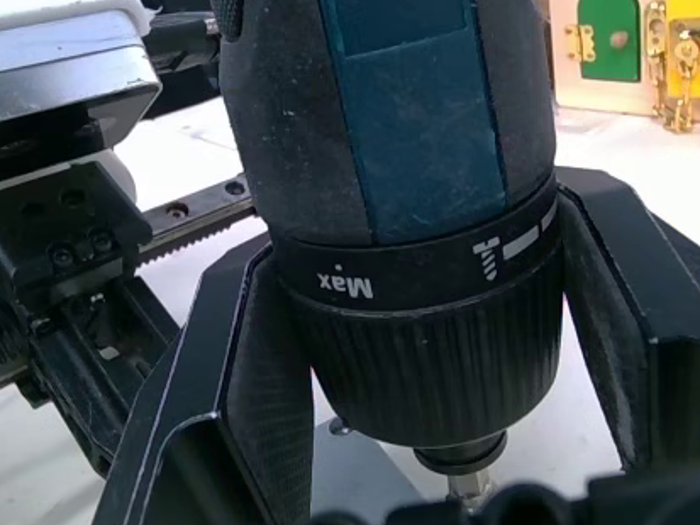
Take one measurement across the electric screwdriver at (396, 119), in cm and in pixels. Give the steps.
Actual span ≈ 3.5 cm
Opposite edges: (238, 143), (549, 96)
Span in the image = √((549 − 238)² + (143 − 96)²) = 315 px
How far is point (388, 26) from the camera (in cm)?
6.4
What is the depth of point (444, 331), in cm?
7.5
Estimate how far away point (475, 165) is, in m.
0.069
